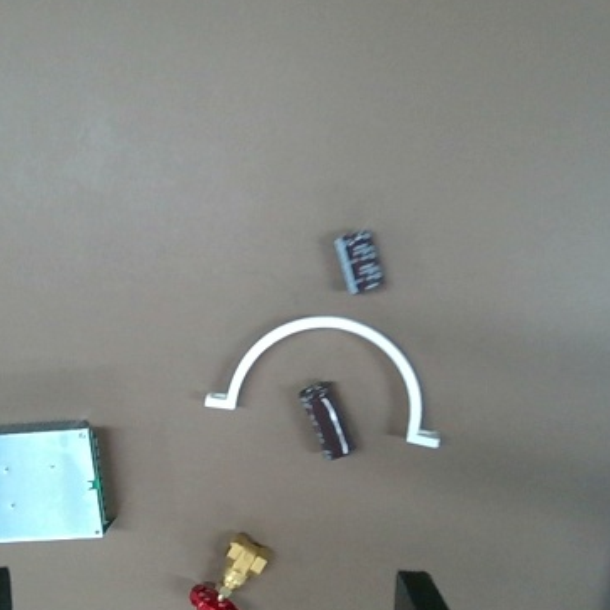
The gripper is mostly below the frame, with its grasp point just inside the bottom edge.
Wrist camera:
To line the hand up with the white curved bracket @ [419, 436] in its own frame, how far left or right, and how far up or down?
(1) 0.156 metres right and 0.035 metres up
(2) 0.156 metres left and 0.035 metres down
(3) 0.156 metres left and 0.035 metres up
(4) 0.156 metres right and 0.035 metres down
(4) 0.156 metres right and 0.035 metres down
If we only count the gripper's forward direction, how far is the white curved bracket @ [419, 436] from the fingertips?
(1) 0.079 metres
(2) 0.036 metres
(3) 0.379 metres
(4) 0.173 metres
(3) 0.379 metres
